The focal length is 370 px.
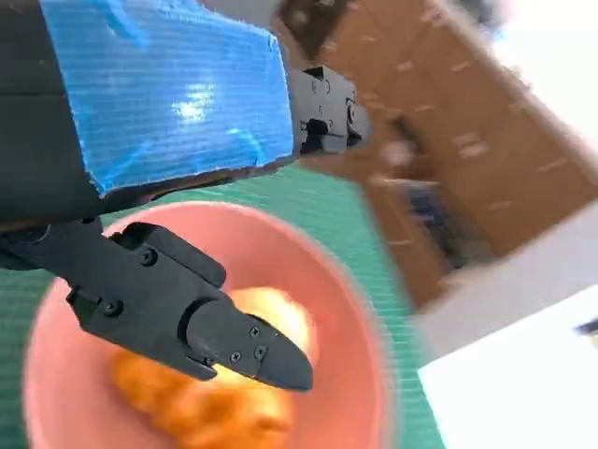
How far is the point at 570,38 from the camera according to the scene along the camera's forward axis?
4.807 feet

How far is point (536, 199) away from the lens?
133.9 centimetres

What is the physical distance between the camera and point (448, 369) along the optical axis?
1.006 m

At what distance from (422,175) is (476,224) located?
1.086 feet

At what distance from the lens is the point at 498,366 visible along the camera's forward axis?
2.972 feet

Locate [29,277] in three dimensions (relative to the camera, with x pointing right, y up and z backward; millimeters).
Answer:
(-187, -35, -253)

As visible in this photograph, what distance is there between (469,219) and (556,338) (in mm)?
787

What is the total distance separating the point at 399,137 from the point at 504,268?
1.027 meters

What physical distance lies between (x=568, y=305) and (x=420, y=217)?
2.549 ft

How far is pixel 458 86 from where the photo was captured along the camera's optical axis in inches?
61.57

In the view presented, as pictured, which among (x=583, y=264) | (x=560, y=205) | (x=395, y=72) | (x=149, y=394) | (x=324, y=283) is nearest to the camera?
(x=149, y=394)

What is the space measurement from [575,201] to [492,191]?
0.911 feet

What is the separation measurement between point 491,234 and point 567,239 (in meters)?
0.722

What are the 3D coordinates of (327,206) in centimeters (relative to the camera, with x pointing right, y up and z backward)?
(4.1, 2.9, -50.7)

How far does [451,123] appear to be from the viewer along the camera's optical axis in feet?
5.192

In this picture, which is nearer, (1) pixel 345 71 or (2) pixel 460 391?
(2) pixel 460 391

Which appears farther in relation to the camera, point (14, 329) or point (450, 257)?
point (450, 257)

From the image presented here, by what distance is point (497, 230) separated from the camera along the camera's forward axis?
1453 mm

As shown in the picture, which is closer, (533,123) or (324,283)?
(324,283)

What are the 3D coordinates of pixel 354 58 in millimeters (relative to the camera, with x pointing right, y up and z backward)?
(320, 948, -2052)

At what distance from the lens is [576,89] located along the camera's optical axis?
4.793 feet

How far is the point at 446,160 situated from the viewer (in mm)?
1608

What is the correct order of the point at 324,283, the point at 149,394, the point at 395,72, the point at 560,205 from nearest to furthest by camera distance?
the point at 149,394 < the point at 324,283 < the point at 560,205 < the point at 395,72
